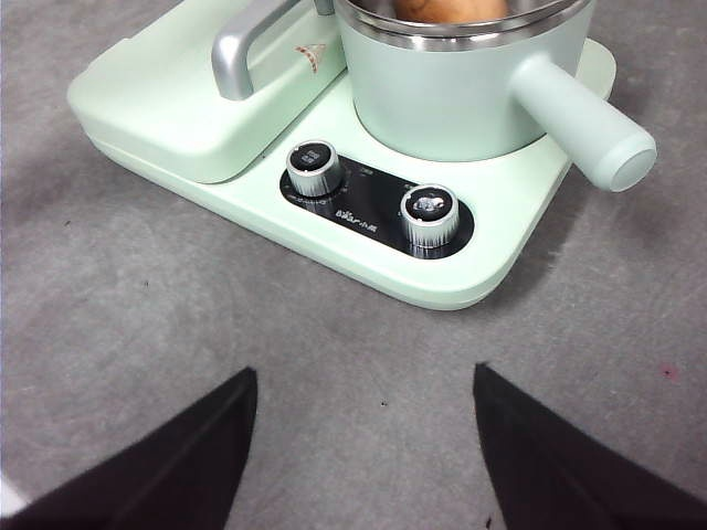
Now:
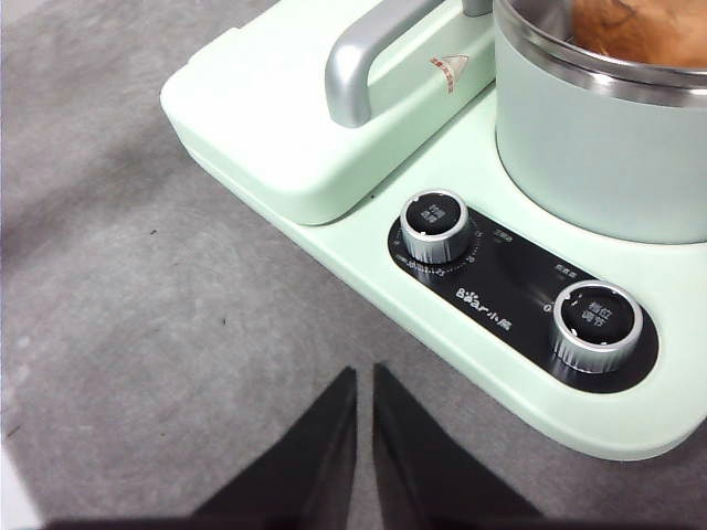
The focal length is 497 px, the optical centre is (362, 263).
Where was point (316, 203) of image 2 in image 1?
[217, 162]
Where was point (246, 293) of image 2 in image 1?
[164, 258]
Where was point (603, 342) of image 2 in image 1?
[434, 219]
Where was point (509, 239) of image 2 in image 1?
[371, 172]
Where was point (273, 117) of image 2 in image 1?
[172, 100]
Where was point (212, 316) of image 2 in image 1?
[135, 281]
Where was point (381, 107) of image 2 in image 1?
[261, 84]
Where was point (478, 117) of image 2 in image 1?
[340, 92]
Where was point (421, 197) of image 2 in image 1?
[300, 146]
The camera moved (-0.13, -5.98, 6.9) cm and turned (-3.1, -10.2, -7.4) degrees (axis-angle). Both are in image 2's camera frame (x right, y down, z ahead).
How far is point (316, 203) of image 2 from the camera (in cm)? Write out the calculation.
Match in image 1: (217, 162)
Lens distortion: small
With the camera's turn undone = (217, 162) rotated by (3.1, 10.2, 7.4) degrees = (323, 126)
Parallax in y = 126 - 203 = -77 px
Pixels from centre = 126 - 263 = -137 px
Depth = (focal length * move down - pixels from centre * move ahead) / parallax = (497 * (-5.98) - (-137) * 6.9) / (-77) = (-2972.06 - (-945.3)) / (-77) = -2026.76 / (-77) = 26.3 cm
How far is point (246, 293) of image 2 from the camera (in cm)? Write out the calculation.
Match in image 1: (164, 258)
Lens distortion: small
With the camera's turn undone = (164, 258) rotated by (3.1, 10.2, 7.4) degrees = (264, 213)
Parallax in y = 213 - 293 = -80 px
Pixels from centre = 213 - 263 = -50 px
Depth = (focal length * move down - pixels from centre * move ahead) / parallax = (497 * (-5.98) - (-50) * 6.9) / (-80) = (-2972.06 - (-345)) / (-80) = -2627.06 / (-80) = 32.8 cm
